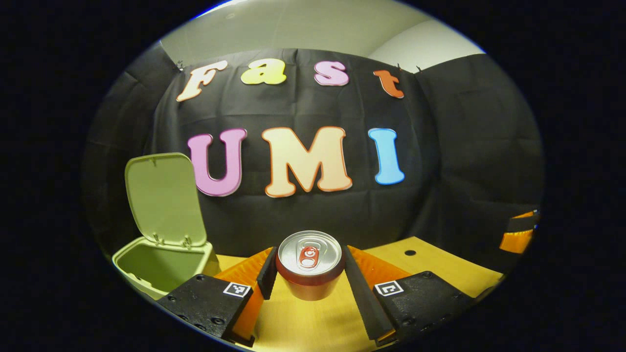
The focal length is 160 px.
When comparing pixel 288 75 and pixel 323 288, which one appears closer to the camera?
pixel 323 288

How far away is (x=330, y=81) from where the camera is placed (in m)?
0.633

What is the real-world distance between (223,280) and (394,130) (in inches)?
32.24

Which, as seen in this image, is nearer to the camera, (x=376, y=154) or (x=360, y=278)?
(x=360, y=278)

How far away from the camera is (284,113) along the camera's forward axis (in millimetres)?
599

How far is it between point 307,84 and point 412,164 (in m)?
0.664

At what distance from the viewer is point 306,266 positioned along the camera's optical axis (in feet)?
0.344

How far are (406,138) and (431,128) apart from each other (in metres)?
0.209

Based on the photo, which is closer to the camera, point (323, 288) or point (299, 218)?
point (323, 288)

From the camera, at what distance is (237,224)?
0.585 m

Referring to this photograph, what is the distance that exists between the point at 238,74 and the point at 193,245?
2.726 feet

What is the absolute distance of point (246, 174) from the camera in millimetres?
577

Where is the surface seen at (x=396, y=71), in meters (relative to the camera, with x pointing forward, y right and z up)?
(0.670, 0.546, 0.790)

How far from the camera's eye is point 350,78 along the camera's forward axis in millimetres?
639

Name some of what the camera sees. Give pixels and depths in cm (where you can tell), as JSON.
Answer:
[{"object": "pop can", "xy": [309, 264], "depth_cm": 10.7}, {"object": "open bin", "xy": [161, 266]}]

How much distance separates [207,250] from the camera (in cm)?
21.9

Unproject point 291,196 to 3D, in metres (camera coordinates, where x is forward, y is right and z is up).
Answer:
(0.607, -0.083, -0.081)

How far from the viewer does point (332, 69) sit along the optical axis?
0.634 metres
